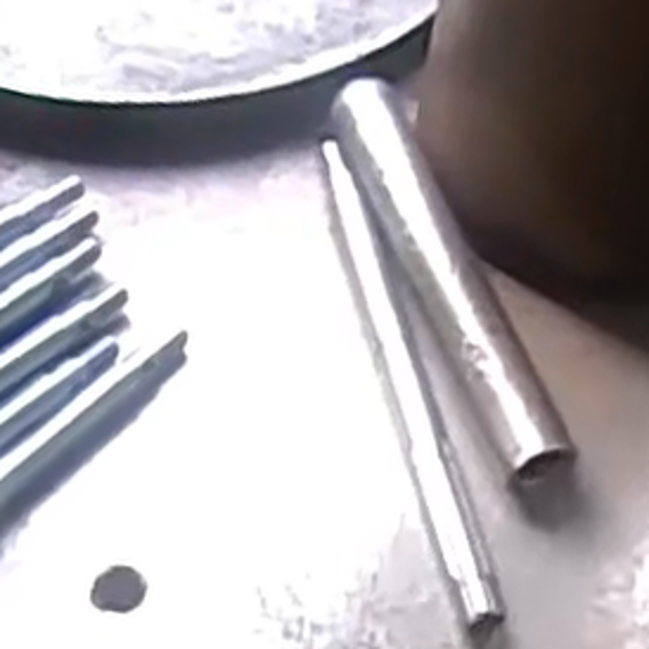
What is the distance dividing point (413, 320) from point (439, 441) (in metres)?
0.04

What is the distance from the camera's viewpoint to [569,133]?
441 mm

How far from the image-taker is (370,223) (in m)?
0.48

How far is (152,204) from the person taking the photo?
492mm

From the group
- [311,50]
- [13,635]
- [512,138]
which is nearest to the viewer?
[13,635]

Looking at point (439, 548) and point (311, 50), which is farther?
point (311, 50)

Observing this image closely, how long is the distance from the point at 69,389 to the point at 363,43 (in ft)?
0.49

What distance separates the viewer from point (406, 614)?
417 millimetres

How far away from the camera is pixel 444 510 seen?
426mm

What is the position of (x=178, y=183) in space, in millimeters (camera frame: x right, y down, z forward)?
(-45, -43, 499)

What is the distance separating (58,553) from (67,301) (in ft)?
0.26

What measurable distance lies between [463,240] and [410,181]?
0.03 meters

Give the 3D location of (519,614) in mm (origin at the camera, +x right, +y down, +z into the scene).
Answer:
(51, 75, 416)

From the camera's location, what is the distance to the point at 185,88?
0.49 metres

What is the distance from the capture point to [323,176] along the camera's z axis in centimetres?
49.9

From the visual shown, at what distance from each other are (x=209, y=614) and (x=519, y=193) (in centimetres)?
15.0

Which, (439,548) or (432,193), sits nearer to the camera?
(439,548)

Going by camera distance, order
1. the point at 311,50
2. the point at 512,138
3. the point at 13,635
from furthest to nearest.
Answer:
1. the point at 311,50
2. the point at 512,138
3. the point at 13,635

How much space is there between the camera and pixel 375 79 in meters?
0.50

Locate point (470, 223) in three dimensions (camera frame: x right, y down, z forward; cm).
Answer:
(4.3, -2.9, 48.0)

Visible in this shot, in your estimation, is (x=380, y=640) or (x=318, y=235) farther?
(x=318, y=235)

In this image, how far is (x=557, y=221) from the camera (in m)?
0.47

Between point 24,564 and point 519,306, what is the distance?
16.5 centimetres
